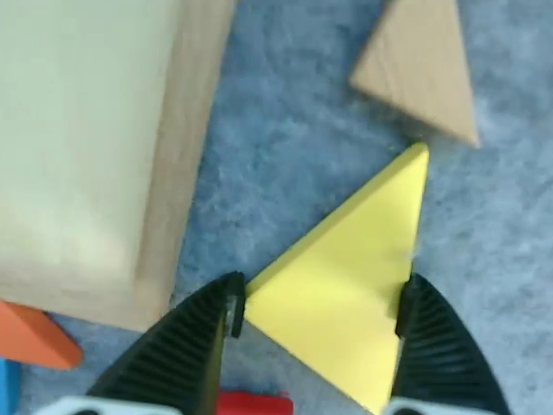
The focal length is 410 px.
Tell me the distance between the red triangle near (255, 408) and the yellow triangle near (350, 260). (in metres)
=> Straight line: 0.067 m.
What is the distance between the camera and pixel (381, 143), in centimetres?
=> That's 10.3 cm.
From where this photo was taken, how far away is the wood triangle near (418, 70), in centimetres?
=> About 8.9 cm.
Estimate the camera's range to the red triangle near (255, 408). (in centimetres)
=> Estimated at 13.9 cm.
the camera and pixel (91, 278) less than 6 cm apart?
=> nope
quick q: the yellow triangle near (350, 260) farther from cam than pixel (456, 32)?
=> yep
